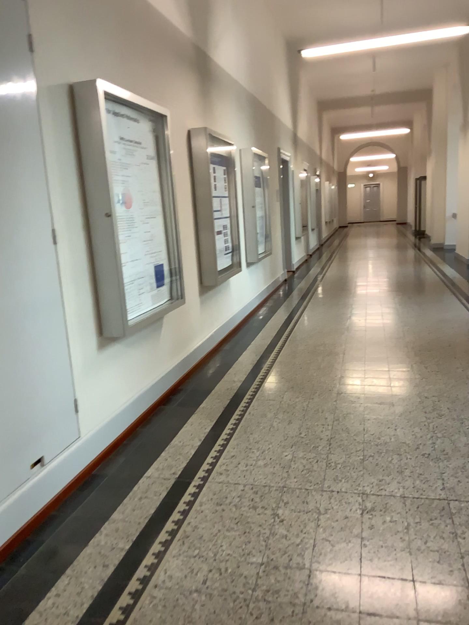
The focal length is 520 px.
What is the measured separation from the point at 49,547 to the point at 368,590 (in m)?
1.40

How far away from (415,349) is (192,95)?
320cm

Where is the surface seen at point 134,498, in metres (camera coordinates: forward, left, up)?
(2.70, 0.53, -0.98)

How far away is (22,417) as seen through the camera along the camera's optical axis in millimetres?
2473

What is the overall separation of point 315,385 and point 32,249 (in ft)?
8.13

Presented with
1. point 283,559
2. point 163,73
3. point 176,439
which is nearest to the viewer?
point 283,559

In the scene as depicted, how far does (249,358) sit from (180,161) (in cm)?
193

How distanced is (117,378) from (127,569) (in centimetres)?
143

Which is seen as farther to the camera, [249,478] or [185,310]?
[185,310]

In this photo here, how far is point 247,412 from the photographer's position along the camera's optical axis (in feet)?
12.2

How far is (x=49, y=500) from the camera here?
2.61 m

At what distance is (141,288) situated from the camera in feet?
11.8

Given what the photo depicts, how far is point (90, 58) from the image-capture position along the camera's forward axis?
10.2ft

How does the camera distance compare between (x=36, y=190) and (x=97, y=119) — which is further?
(x=97, y=119)

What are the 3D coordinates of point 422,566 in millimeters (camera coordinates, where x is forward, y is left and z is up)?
(2078, -750, -1026)

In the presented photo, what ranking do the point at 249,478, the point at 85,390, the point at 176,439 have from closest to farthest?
the point at 249,478 < the point at 85,390 < the point at 176,439

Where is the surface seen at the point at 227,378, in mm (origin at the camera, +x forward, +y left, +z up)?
(4473, 72, -585)

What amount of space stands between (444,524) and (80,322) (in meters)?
2.14

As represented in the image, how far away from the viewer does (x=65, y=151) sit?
2828 millimetres

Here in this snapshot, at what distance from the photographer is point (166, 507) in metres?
2.60

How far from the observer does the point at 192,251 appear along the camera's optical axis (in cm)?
470

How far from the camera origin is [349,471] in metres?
2.83

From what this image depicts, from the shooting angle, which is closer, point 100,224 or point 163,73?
point 100,224
